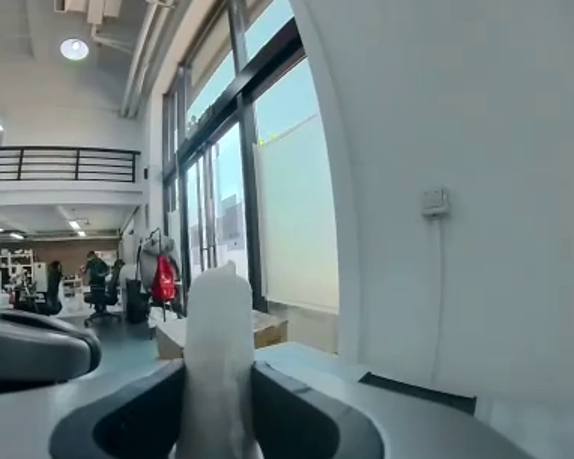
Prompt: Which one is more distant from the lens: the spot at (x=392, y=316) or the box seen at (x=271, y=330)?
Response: The box seen at (x=271, y=330) lies farther out.

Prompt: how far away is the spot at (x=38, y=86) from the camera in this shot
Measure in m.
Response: The depth is 2.7 metres.

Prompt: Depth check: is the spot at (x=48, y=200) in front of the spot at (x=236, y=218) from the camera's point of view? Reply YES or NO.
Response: NO.

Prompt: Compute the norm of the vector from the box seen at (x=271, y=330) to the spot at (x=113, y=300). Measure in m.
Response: That's roughly 3.7 metres.

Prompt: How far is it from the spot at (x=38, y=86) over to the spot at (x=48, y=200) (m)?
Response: Somewhere around 2.8 metres.

